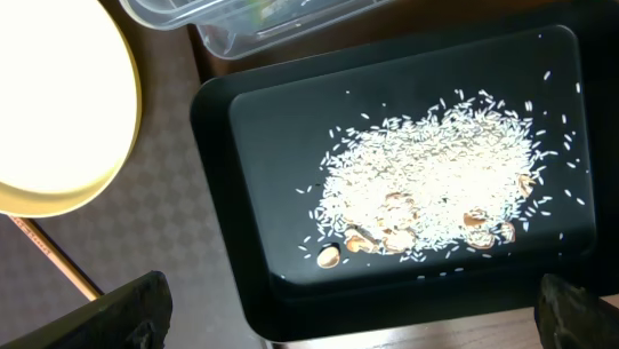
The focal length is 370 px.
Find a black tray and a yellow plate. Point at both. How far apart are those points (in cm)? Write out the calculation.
Black tray: at (268, 109), depth ~ 26.8 cm
Yellow plate: at (63, 89), depth ~ 27.5 cm
Difference in the image plane ~ 15.7 cm
Depth difference = 27.5 - 26.8 = 0.7 cm
Straight-line distance = sqrt(difference in the image plane**2 + depth difference**2) = sqrt(15.7**2 + 0.7**2) = 15.7 cm
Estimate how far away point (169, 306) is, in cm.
9.9
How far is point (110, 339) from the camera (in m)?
0.075
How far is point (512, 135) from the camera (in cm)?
25.8
